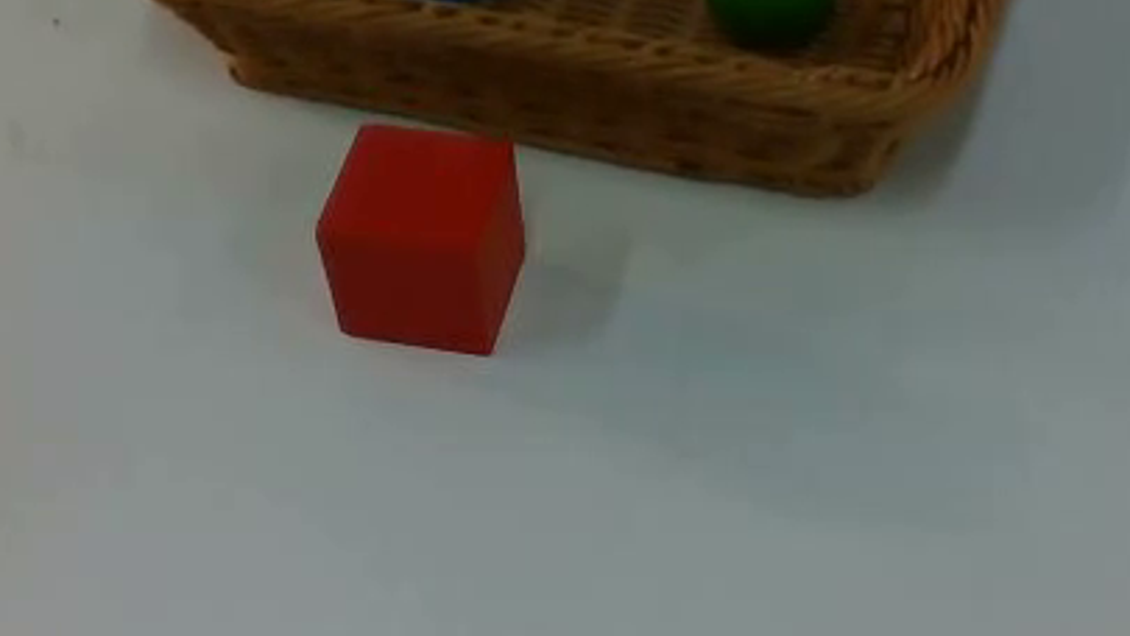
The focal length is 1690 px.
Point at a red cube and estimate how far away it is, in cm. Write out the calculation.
Position in the image: (422, 227)
Endpoints: (406, 344), (436, 131)
Span in the image = sqrt((436 - 406)**2 + (344 - 131)**2) = 215 px
Actual span ~ 6.5 cm
Depth = focal length * actual span / span in the image = 1690 * 6.5 / 215 = 51.1 cm
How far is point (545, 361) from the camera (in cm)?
51.7
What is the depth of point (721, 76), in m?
0.499
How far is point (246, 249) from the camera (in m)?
0.555
